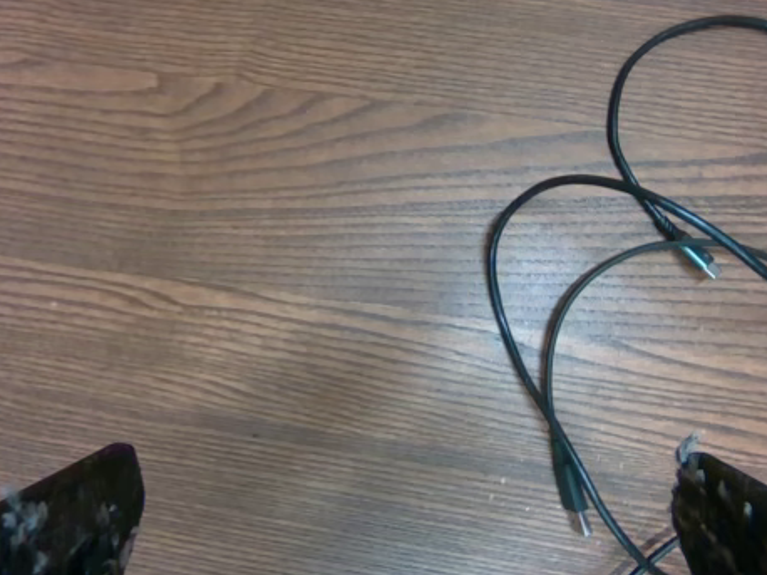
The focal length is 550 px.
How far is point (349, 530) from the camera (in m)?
0.294
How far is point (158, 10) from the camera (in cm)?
33.4
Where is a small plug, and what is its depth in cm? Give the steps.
Pixel: (571, 495)
Endpoints: (553, 440), (586, 536)
Span in pixels = sqrt((586 - 553)**2 + (536 - 440)**2) = 102 px
Physical span ~ 5.3 cm
Distance = focal length * physical span / span in pixels = 550 * 5.3 / 102 = 28.6 cm
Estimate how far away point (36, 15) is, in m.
0.336
